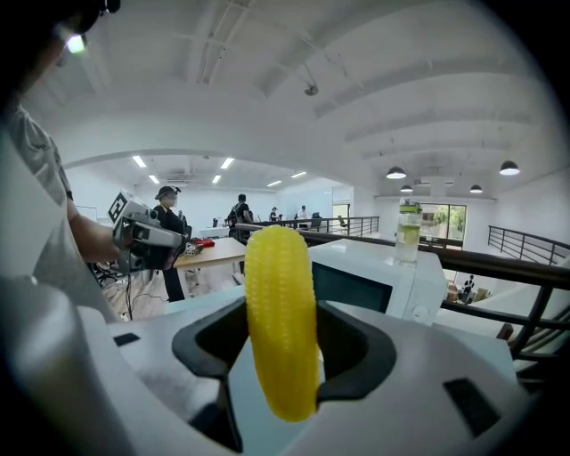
[request] Which of point (378,182) and point (231,141) is at the greater distance from the camera?
[reply] I think point (378,182).
[request] What's the distance to point (190,136) from the camera position? Roughly is fine.
[reply] About 5 ft from the camera.
[request] From the camera's viewpoint, is point (328,348) closer in than point (207,261)?
[reply] Yes.
[request] Find out if point (316,168) is farther than 20 ft from the camera
[reply] No.
[request] In this image, is point (331,251) over 3 ft away from the camera?
[reply] No.
[request] What's the straight distance from point (207,261) over to point (190,136)? Roughly is fine.
[reply] Around 6 ft, point to point.
